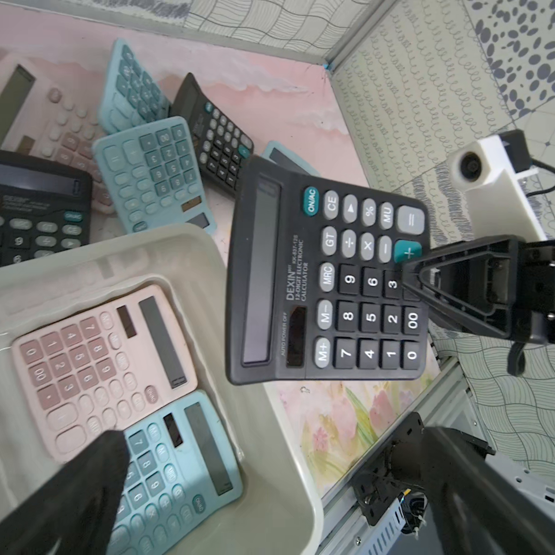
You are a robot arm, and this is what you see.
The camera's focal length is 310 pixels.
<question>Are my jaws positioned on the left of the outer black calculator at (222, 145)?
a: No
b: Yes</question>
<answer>a</answer>
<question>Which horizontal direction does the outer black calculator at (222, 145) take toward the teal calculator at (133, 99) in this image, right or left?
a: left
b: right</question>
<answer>a</answer>
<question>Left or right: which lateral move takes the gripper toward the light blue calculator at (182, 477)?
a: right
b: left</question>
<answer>b</answer>
